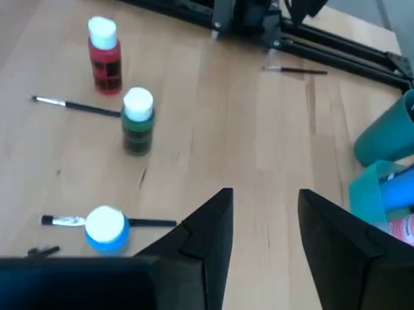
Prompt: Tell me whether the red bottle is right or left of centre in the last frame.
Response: Left

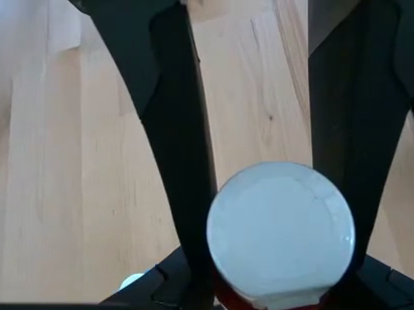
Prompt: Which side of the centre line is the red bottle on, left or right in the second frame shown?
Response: Right

